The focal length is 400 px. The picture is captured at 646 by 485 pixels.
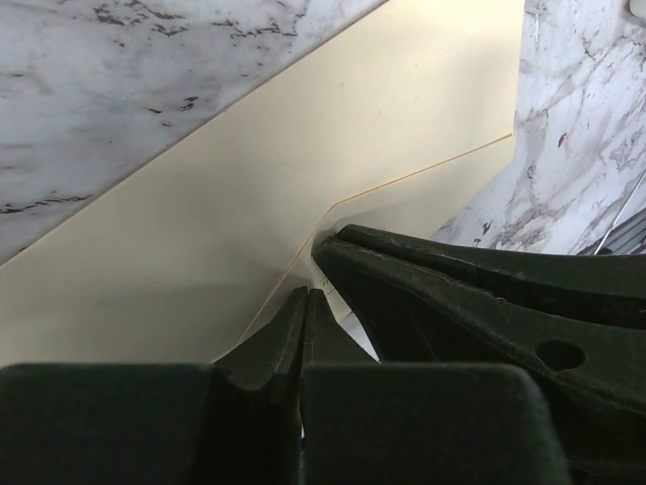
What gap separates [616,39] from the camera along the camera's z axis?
234mm

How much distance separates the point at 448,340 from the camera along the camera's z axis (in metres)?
0.111

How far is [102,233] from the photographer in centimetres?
9.5

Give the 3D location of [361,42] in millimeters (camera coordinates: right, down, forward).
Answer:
(11, -60, 118)

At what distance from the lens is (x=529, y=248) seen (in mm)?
307

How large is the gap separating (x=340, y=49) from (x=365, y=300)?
7.8cm

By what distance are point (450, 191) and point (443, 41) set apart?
7.0 cm

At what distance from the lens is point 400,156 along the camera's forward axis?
0.154 metres

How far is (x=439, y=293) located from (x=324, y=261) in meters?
0.044

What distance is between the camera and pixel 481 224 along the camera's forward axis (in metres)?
0.231

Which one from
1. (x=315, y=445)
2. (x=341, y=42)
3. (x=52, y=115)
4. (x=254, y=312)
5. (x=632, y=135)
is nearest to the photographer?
(x=315, y=445)

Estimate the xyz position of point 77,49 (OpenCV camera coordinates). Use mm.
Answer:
(-48, -38, 77)

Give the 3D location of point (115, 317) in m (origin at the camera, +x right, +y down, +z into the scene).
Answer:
(-0.056, 0.020, 0.107)

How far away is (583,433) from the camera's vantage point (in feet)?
0.279

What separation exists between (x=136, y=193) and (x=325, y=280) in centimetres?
8.2

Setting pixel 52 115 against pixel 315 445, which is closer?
pixel 315 445

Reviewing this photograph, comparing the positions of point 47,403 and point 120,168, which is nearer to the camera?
point 47,403

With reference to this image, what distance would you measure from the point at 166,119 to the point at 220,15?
2.7cm

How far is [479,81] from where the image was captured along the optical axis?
166 millimetres

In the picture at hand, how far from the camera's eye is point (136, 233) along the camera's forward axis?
0.331 feet

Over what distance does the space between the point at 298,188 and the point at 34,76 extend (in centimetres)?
7.2

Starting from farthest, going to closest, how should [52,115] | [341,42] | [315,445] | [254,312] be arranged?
[254,312] > [341,42] > [52,115] > [315,445]

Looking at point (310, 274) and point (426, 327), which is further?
point (310, 274)
